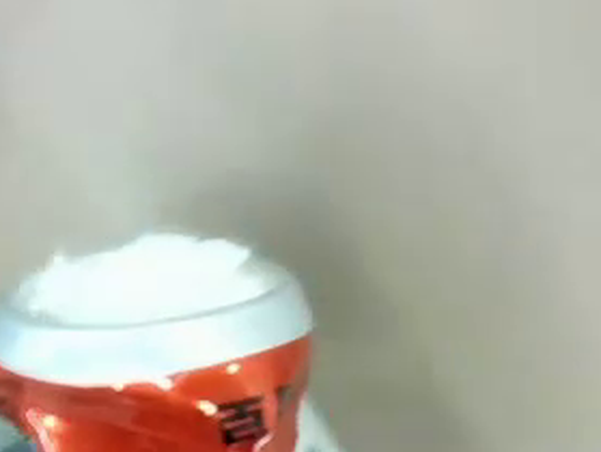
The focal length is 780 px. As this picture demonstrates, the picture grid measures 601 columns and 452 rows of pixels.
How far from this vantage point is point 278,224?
0.308m

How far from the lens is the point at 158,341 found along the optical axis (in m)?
0.097

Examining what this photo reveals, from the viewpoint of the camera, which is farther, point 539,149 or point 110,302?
point 539,149

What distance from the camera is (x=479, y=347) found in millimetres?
319

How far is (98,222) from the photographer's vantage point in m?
0.304

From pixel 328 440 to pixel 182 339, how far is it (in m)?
0.231

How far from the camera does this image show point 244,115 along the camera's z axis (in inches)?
11.92

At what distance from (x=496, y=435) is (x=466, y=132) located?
0.129m

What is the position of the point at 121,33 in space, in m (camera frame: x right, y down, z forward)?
(-0.067, -0.077, 0.296)

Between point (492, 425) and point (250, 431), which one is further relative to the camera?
point (492, 425)

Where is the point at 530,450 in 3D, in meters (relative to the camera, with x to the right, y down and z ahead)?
(0.105, 0.095, 0.327)

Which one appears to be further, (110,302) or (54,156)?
(54,156)

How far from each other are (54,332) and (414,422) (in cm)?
24.8

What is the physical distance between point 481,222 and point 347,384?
0.086 meters

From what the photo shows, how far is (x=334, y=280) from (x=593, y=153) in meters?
0.122

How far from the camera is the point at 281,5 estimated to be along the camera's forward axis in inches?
11.75

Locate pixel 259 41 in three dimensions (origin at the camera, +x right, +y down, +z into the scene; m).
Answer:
(-0.014, -0.072, 0.299)

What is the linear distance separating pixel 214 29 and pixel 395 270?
0.118m

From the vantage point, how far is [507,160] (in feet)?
1.020

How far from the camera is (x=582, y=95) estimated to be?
12.20 inches

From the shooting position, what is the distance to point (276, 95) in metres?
0.302
